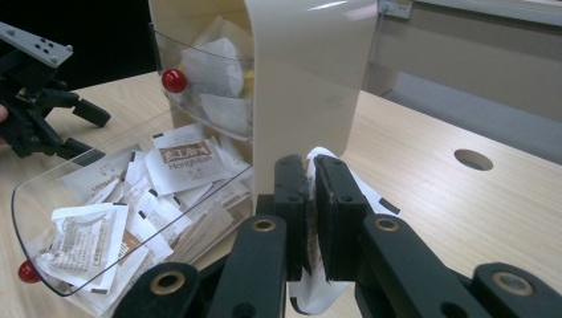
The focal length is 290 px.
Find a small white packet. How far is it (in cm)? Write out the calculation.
Location: (82, 255)
Edges: (72, 284), (88, 205)
Size in the image = √((88 − 72)² + (284 − 205)²) = 81 px
Actual size ≈ 5.5 cm
Distance = focal length × actual size ÷ size in the image = 290 × 5.5 ÷ 81 = 19.7 cm
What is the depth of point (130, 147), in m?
0.263
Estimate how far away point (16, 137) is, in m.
0.273
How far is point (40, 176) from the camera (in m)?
0.225
